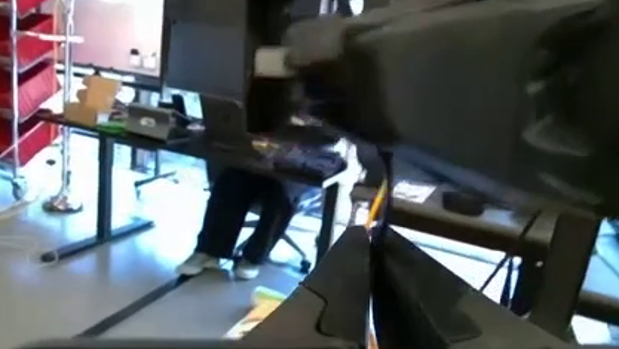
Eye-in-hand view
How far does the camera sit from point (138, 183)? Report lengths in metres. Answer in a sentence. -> It's 4.33 m away.
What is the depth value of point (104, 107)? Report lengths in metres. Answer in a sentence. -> It's about 2.58 m away.
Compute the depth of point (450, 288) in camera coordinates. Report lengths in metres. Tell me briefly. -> Estimated at 0.07 m.
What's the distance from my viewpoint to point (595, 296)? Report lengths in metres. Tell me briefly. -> Depth: 0.87 m.
